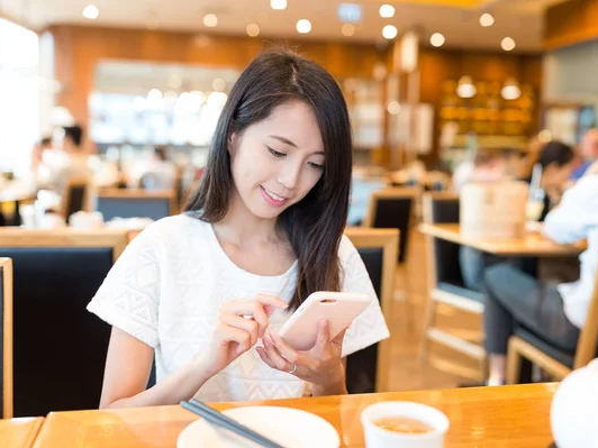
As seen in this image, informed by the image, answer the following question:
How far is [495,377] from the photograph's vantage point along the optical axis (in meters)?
2.95

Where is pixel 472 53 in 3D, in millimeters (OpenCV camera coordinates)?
(3346, -3292, 12841)

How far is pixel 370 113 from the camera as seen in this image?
12.8 metres

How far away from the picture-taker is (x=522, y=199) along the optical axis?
2827mm

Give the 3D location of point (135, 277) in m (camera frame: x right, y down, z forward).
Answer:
(-0.30, 0.10, 1.23)

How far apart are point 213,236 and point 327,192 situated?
0.24 m

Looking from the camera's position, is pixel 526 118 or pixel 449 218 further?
pixel 526 118

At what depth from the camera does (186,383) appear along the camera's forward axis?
109 centimetres

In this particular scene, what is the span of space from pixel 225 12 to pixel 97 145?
3.66 metres

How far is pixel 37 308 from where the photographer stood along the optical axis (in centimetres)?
163

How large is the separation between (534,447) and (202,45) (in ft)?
39.0

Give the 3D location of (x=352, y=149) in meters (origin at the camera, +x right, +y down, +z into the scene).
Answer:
(0.10, -0.14, 1.29)

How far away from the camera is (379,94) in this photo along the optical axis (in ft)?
41.9

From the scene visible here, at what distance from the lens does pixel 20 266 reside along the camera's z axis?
5.29 ft

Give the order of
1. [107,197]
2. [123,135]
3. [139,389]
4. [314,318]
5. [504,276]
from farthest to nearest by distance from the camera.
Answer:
[123,135]
[107,197]
[504,276]
[139,389]
[314,318]

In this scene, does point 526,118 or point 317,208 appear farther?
point 526,118

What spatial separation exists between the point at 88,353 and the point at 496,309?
6.20 ft

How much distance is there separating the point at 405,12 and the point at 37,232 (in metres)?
8.59

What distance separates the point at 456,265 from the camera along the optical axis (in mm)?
3629

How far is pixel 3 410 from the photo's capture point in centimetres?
111

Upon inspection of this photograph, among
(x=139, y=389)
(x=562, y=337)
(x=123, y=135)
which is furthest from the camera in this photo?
(x=123, y=135)

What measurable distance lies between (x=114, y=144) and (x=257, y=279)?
444 inches

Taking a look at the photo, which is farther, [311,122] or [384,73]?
[384,73]
